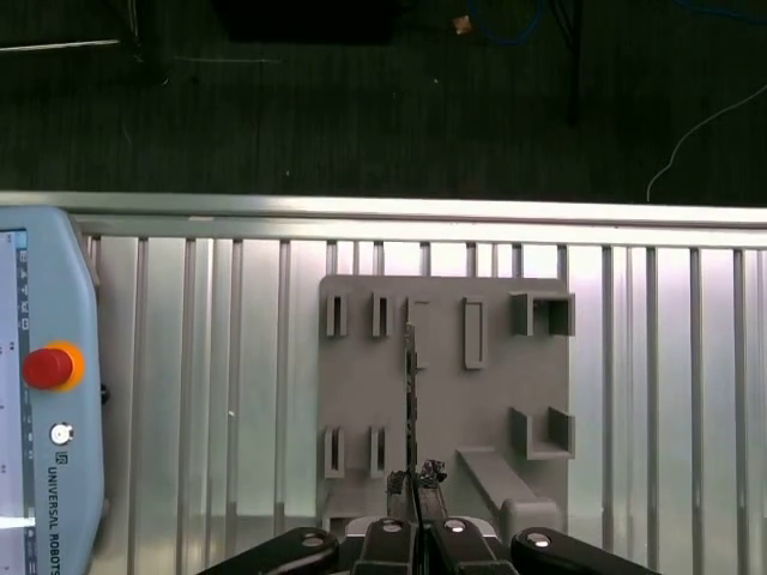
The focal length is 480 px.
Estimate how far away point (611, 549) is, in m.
0.402
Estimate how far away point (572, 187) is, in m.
1.250
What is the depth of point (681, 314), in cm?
41.2
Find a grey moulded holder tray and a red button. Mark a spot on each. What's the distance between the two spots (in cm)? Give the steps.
Grey moulded holder tray: at (494, 419), depth ≈ 39.4 cm
Red button: at (46, 368), depth ≈ 33.0 cm
Difference in the image plane ≈ 33.3 cm
Depth difference = 39.4 - 33.0 = 6.4 cm
Distance = √(difference in the image plane² + depth difference²) = √(33.3² + 6.4²) = 33.9 cm
